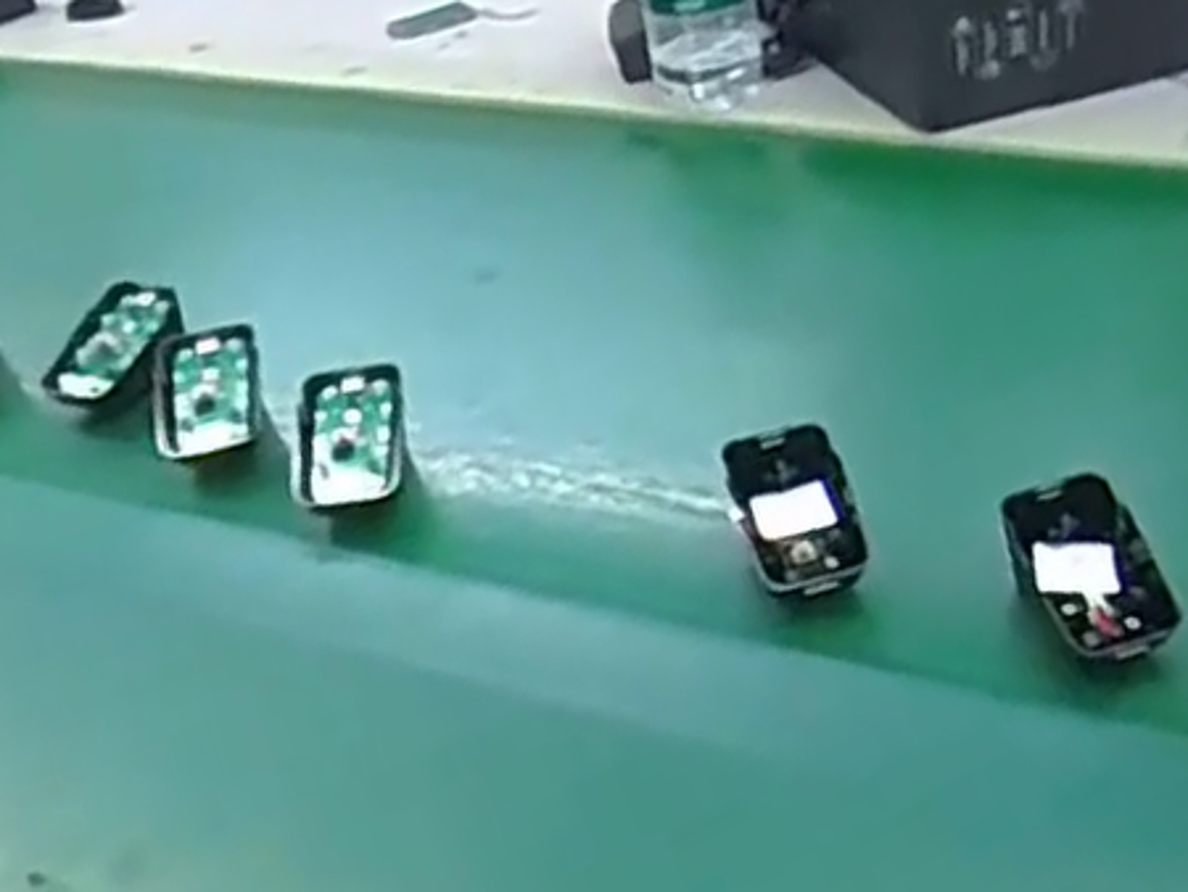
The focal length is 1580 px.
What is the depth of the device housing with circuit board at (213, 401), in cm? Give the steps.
Edge pixels: (206, 330), (206, 459)
Physical size ≈ 5.8 cm
Size in the image = 459 − 330 = 129 px
Distance = focal length × physical size / size in the image = 1580 × 5.8 / 129 = 71.0 cm
